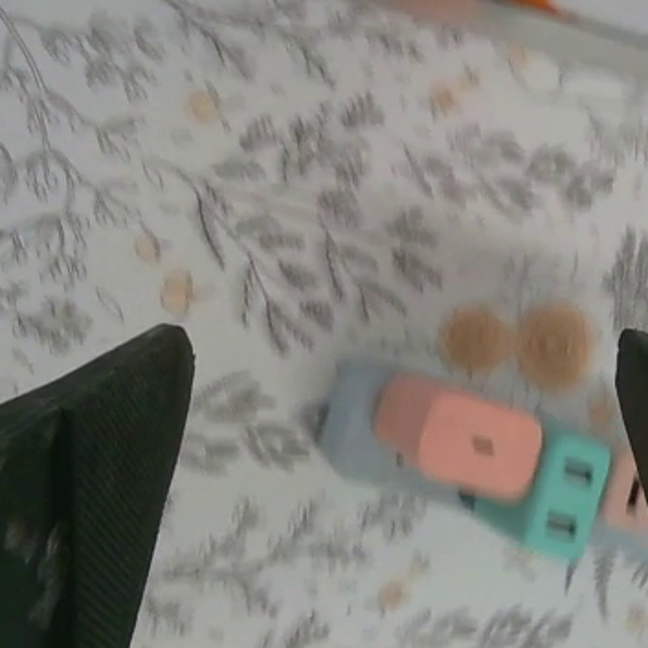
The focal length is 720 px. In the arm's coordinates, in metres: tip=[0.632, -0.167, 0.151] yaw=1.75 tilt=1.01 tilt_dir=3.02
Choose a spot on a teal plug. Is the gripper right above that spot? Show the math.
Teal plug: at (551, 520)
Where the gripper would land: (257, 325)
Error right in the picture ≈ 0.081 m
Error up in the picture ≈ -0.063 m
Picture right, in the arm's axes = (cos(yaw), sin(yaw)) = (cos(1.75), sin(1.75)) = (-0.178, 0.984)
Picture up, in the arm's axes = (-sin(yaw), cos(yaw)) = (-0.984, -0.178)
Move = error right × picture right + error up × picture up = 0.081 × (-0.178, 0.984) + (-0.063) × (-0.984, -0.178) = (0.048, 0.091) m
Target = tip + move = (0.632, -0.167) + (0.048, 0.091) = (0.680, -0.076) m
Distance to move = √(0.048² + 0.091²) = 0.103 m
Lined up (within 0.02 m)? 0.103 ≥ 0.02, so no
